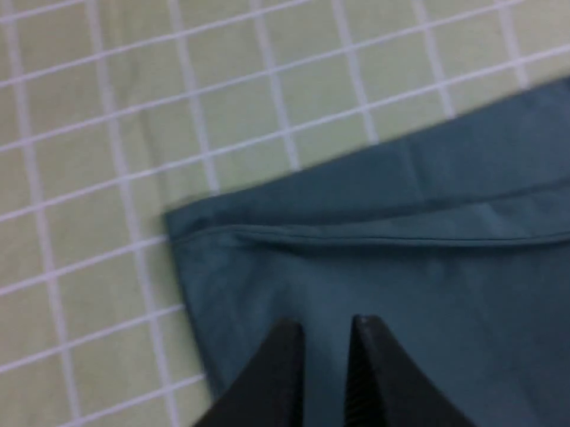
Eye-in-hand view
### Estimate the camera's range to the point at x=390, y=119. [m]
0.321 m

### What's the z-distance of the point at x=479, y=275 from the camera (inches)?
11.4 in

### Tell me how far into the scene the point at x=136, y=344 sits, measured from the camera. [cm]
29.9 cm

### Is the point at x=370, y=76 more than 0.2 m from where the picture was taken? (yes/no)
yes

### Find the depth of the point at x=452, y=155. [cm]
30.7 cm

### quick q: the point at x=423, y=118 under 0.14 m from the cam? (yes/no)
no

